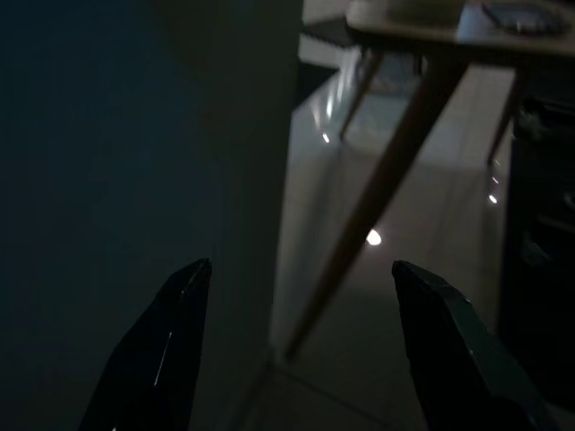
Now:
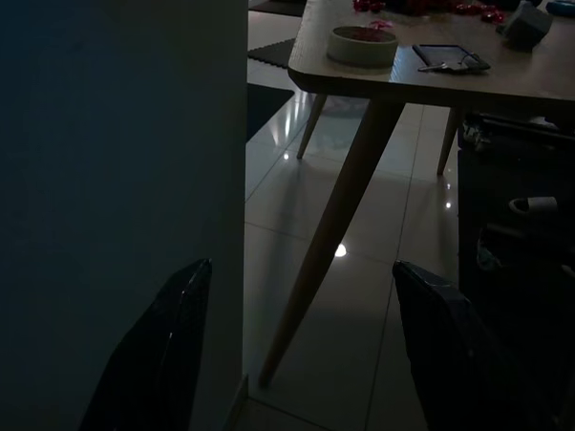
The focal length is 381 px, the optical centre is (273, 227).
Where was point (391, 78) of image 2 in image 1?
[455, 38]
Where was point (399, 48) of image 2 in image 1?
[467, 6]
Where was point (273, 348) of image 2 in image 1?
[302, 322]
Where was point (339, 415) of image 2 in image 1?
[363, 396]
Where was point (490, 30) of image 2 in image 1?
out of view
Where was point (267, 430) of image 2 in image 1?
[290, 403]
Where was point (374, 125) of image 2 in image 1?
[431, 90]
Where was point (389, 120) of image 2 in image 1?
[447, 85]
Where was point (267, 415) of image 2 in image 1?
[291, 388]
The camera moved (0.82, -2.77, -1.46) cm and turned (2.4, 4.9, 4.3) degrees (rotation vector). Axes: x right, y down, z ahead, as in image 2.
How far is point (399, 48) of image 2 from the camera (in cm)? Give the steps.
Match in image 1: (467, 6)
Lens distortion: small
Corrected for the turn = (467, 6) rotated by (-2.4, -4.9, -4.3) degrees = (408, 22)
Shift in y = 22 - 48 = -26 px
Pixels from centre = 22 - 227 = -205 px
Depth = (focal length · move down - pixels from centre · move ahead) / shift = (381 · (-2.77) - (-205) · (-1.46)) / (-26) = (-1055.37 - 299.3) / (-26) = -1354.67 / (-26) = 52.1 cm
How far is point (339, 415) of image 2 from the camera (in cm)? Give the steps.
Match in image 1: (363, 396)
Lens distortion: small
Corrected for the turn = (363, 396) rotated by (-2.4, -4.9, -4.3) degrees = (344, 406)
Shift in y = 406 - 415 = -9 px, too small to triangulate
Estimated depth ≈ 83.1 cm
